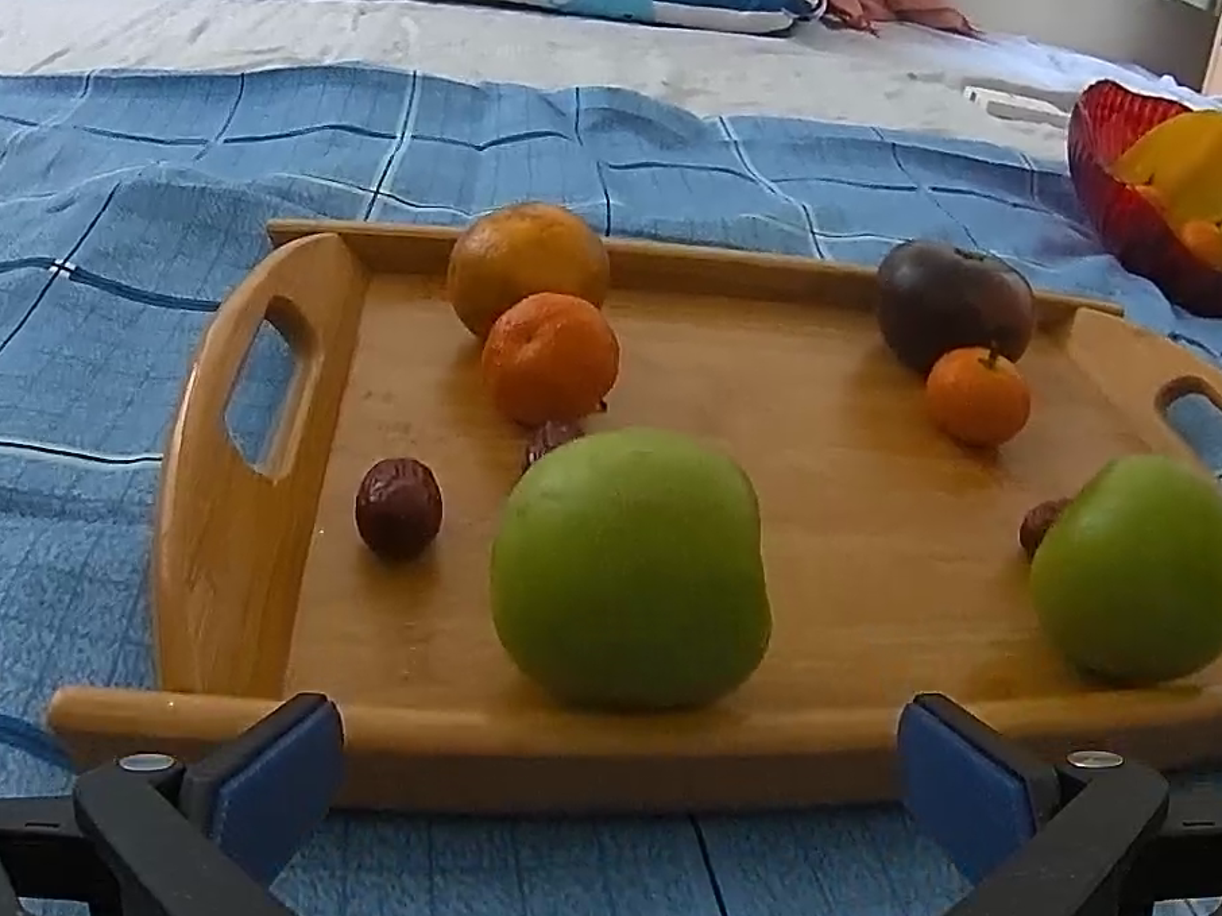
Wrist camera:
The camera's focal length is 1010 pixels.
Prompt: Does the dark date lie within pixel columns width / 2 to width?
Response: No

Prompt: If this photo were printed across a two-page spread, which page would the dark date be on, right or left?
Response: Left

